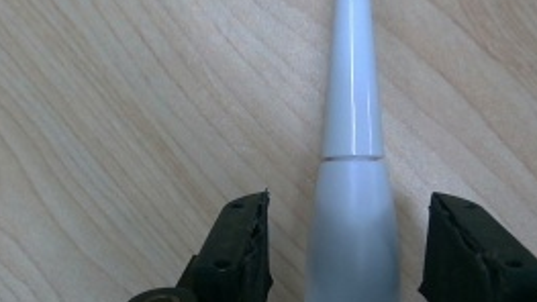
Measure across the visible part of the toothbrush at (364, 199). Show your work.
Real span ≈ 1.6 cm
Edge pixels: (315, 199), (393, 199)
Span in pixels = 393 − 315 = 78 px
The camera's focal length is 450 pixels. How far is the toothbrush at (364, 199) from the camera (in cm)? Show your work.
Depth = focal length × real span ÷ span in pixels = 450 × 1.6 ÷ 78 = 9.2 cm
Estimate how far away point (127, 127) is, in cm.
12.3
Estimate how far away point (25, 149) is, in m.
0.123
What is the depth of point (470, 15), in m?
0.122
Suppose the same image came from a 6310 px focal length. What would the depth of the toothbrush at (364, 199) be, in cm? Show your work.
Depth = focal length × real span ÷ span in pixels = 6310 × 1.6 ÷ 78 = 129.4 cm
